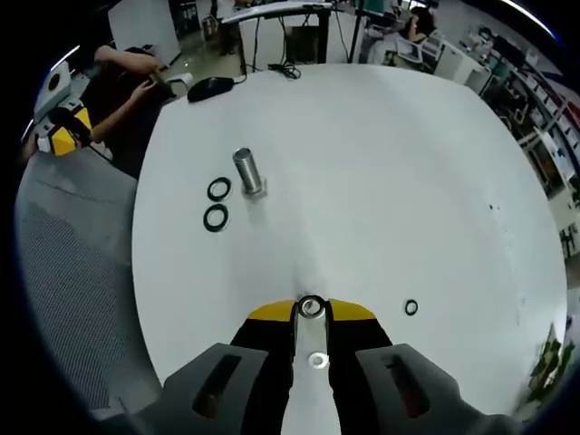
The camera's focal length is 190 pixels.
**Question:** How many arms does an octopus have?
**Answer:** Eight arms

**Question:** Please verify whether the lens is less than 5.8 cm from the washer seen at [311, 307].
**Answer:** No

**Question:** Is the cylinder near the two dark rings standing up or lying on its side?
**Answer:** It appears to be standing upright.

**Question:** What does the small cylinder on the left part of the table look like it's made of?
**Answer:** It looks like it's made of shiny metal.

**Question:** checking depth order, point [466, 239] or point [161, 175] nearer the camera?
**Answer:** Point [466, 239]

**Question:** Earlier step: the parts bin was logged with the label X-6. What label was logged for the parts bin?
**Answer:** The parts bin was logged with the label X-6.

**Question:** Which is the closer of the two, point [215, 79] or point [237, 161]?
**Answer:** Point [237, 161]

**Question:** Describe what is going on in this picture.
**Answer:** A gripper with grey and yellow fingers reaches over a white table that has several small rings and a metal cylinder on it. A computer mouse sits near the far edge of the table. Behind it is a busy workspace with people, chairs and cluttered desks.

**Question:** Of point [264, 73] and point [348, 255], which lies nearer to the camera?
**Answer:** Point [348, 255]

